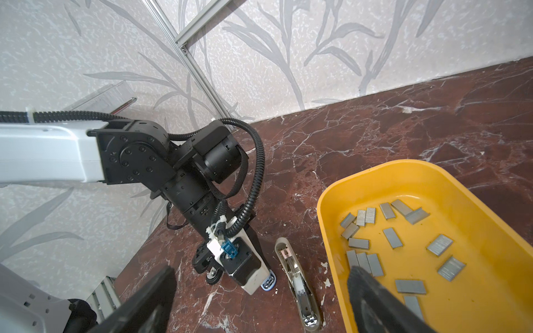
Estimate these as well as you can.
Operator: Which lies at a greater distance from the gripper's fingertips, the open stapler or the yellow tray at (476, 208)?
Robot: the yellow tray
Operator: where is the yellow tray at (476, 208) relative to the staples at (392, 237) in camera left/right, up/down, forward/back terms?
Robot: right 4.1 centimeters, up 5.2 centimeters and back 6.7 centimeters
